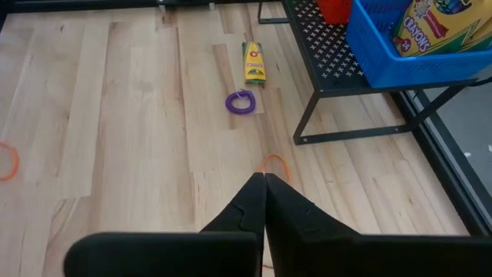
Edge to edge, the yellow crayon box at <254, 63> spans 4 cm.
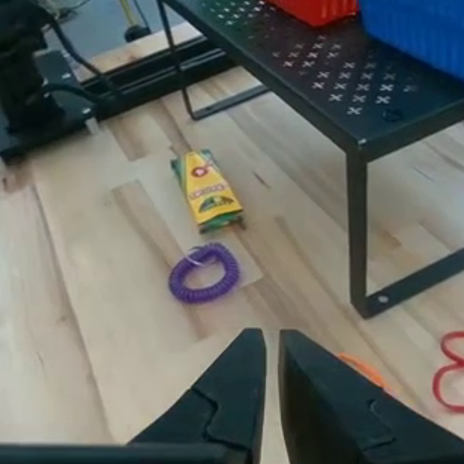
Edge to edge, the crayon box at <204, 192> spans 4 cm.
